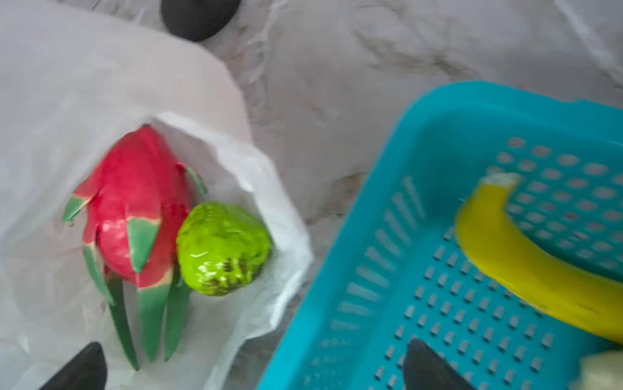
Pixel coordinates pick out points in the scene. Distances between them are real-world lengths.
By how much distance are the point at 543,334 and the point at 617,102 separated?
157 mm

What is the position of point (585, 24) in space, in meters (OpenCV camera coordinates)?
(0.201, -0.121, 0.271)

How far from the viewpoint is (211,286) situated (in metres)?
0.218

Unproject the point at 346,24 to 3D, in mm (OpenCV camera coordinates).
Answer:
(33, -159, 316)

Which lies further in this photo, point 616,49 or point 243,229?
point 616,49

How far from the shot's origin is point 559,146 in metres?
0.166

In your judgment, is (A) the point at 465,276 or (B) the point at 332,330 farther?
(A) the point at 465,276

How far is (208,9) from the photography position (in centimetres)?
34.6

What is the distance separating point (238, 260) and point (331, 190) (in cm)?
10.4

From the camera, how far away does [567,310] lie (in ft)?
0.704

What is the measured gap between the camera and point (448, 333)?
0.244 metres

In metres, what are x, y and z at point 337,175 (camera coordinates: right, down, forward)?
(0.020, -0.017, 0.285)

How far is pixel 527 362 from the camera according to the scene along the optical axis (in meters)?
0.232

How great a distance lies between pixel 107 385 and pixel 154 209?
15.8 cm

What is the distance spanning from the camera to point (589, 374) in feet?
0.640

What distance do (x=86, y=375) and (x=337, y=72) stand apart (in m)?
0.290

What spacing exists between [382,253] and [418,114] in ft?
0.257

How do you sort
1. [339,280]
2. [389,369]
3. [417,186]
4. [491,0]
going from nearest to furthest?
[339,280], [417,186], [389,369], [491,0]

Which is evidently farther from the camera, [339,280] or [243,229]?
[243,229]

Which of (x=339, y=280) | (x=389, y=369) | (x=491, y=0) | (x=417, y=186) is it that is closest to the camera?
(x=339, y=280)

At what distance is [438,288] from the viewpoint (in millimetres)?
250

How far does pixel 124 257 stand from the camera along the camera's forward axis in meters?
0.229

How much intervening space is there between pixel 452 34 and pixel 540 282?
193mm
